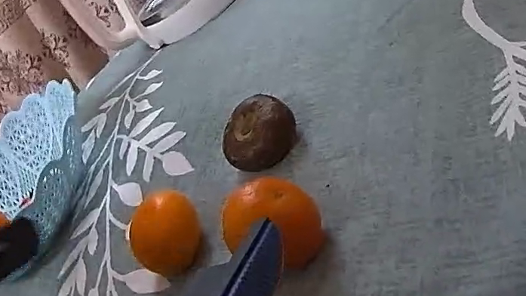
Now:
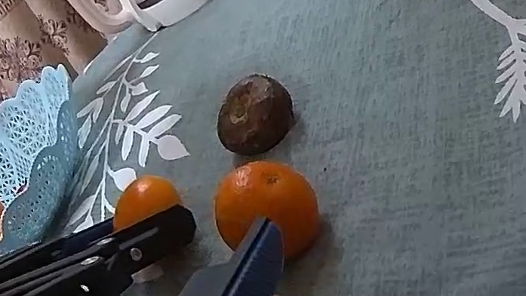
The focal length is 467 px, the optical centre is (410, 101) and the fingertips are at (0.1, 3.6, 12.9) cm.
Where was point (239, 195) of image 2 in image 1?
[246, 209]
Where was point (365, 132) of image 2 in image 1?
[366, 150]
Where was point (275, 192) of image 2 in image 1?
[280, 207]
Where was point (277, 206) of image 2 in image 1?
[281, 220]
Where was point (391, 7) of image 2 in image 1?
[391, 29]
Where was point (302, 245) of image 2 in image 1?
[306, 257]
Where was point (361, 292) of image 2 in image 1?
out of view
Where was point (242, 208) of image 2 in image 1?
[249, 222]
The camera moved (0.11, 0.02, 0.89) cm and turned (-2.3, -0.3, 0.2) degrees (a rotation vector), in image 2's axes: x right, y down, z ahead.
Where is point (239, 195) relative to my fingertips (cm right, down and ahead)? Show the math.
In image 1: (246, 209)
Lens distortion: too large to triangulate
Estimated depth ≈ 15.8 cm
Right of the camera ≈ -6.2 cm
Down from the camera ≈ 3.4 cm
From the fingertips = (right, down, depth) - fingertips = (-6.2, 3.4, 15.8) - (0.1, 3.6, 12.9) = (-6.3, -0.2, 2.9) cm
Between the fingers? no
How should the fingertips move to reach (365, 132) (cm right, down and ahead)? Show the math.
In image 1: (366, 150)
Lens distortion: small
With the camera's turn undone = (366, 150) rotated by (2.3, 0.3, -0.2) degrees = (369, 131)
Parallax in x = 369 - 365 = 4 px, too small to triangulate
Estimated depth ≈ 20.2 cm
Right of the camera = (x - centre x) * depth / focal length = (365 - 410) * 20.2 / 467 = -1.9 cm
Down from the camera = (y - centre y) * depth / focal length = (132 - 101) * 20.2 / 467 = 1.3 cm
From the fingertips = (right, down, depth) - fingertips = (-1.9, 1.3, 20.2) - (0.1, 3.6, 12.9) = (-2.0, -2.3, 7.3) cm
Between the fingers? no
